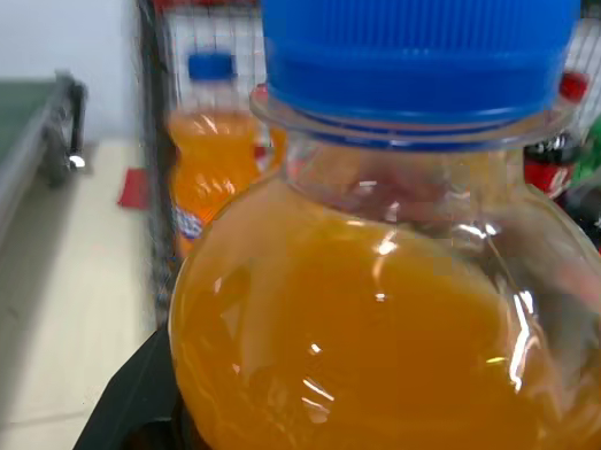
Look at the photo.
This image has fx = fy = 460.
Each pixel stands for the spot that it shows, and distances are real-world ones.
Kindly provide the distance between pixel (437, 43) and pixel (13, 194).
About 36.9 centimetres
Kindly provide the distance between pixel (519, 48) and pixel (143, 351).
About 6.9 centimetres
Kindly provide the distance between pixel (141, 37) and pixel (147, 6).
About 0.8 centimetres
Which is nearest the camera out of pixel (519, 48) and pixel (143, 351)?
Pixel (519, 48)
